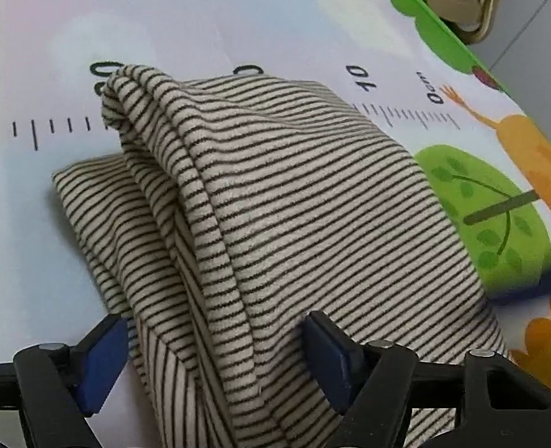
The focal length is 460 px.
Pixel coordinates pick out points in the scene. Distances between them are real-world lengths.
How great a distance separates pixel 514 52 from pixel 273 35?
43.47 inches

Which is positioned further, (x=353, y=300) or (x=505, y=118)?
(x=505, y=118)

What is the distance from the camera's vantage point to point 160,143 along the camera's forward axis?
14.4 cm

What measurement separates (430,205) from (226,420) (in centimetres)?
11.7

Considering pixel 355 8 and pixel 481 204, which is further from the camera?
pixel 355 8

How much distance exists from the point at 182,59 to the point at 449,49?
35.1 centimetres

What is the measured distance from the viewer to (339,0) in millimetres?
421

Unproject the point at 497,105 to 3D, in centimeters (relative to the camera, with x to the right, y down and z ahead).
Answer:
(24.6, -12.6, 45.1)

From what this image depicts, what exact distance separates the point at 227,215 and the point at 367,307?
61 mm

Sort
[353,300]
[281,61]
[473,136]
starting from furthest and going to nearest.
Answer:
1. [473,136]
2. [281,61]
3. [353,300]

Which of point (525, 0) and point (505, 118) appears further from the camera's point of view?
point (525, 0)

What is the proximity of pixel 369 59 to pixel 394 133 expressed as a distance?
3.46 inches

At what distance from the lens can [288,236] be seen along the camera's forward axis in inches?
5.71

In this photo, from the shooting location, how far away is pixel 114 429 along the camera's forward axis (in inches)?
5.33

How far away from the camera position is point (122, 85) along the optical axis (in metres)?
0.15

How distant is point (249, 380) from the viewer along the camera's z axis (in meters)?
0.13

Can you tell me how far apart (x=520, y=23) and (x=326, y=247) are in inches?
50.91

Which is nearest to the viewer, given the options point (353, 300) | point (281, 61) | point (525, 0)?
point (353, 300)

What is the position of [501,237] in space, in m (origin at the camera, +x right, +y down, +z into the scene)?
(0.167, 0.010, 0.310)

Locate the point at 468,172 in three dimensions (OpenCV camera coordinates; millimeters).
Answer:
(155, -40, 346)

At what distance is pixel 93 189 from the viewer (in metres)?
0.16

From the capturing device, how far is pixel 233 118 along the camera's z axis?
156 millimetres

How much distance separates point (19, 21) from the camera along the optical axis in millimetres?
230
